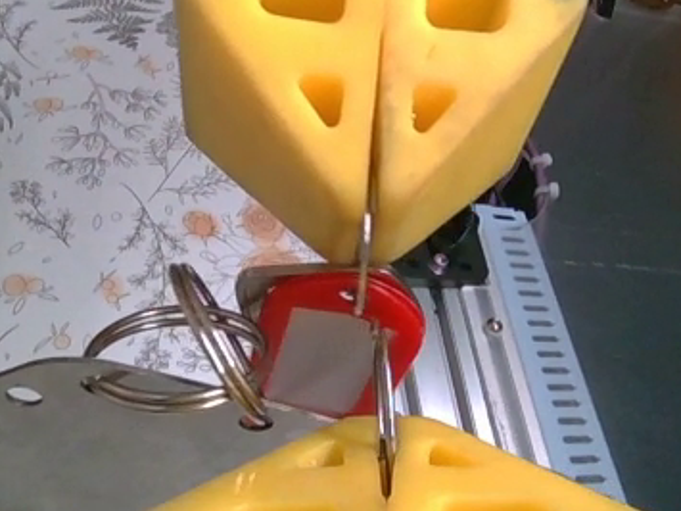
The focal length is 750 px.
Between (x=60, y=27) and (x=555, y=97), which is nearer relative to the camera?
(x=60, y=27)

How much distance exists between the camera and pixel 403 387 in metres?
0.422

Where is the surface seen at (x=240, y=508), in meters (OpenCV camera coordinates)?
(-0.009, 0.024, 0.074)

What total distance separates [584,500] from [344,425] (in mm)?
29

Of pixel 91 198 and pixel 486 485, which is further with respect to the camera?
pixel 91 198

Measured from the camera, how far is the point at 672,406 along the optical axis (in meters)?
0.457

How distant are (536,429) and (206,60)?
0.380 meters

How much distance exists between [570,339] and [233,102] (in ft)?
1.375

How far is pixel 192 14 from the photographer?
3.29 inches

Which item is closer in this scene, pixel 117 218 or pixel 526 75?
pixel 526 75

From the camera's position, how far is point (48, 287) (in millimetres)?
404

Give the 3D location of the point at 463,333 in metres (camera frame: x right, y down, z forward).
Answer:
(0.074, 0.046, 0.453)

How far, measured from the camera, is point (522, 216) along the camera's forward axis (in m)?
0.528

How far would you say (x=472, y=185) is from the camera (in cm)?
9.6

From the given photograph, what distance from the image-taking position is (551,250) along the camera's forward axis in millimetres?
512

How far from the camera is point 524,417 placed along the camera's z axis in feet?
1.402

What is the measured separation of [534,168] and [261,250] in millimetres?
223

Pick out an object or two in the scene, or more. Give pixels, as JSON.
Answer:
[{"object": "thin round brown-grey metal keyring", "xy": [378, 383]}]
